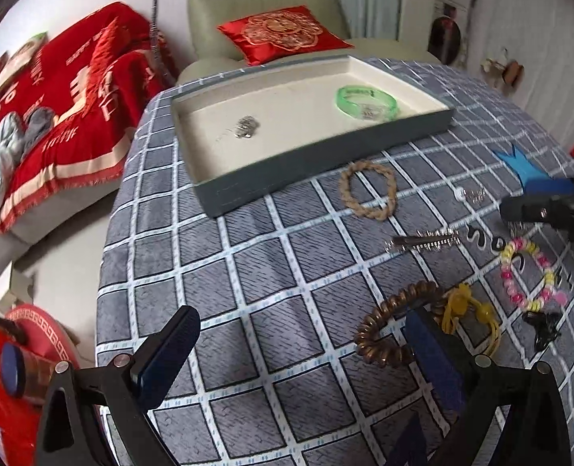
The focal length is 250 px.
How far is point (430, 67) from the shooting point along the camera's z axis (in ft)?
1.348

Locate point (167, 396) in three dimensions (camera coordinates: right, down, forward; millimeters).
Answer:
(-72, 95, 111)

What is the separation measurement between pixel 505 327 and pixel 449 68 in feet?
2.120

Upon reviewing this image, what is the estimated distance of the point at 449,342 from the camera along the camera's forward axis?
6.9 cm

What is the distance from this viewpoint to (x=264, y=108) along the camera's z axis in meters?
0.272

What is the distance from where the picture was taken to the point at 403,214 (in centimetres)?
17.0

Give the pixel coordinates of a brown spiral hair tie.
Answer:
(392, 323)

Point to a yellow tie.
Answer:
[472, 315]

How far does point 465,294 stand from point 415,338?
0.211 ft

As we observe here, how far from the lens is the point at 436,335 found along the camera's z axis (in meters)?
0.075

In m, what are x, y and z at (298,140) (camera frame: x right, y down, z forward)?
(0.011, -0.089, 0.226)

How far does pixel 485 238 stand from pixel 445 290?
68 millimetres

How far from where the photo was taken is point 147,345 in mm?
74

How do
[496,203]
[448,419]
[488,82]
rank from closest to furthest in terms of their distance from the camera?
[448,419] < [496,203] < [488,82]

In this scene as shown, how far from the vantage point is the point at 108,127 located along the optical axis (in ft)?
1.949

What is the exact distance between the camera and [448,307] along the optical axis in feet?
0.371

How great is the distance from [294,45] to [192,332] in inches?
37.05

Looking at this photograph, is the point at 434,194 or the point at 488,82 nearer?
the point at 434,194

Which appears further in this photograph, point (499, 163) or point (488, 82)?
point (488, 82)
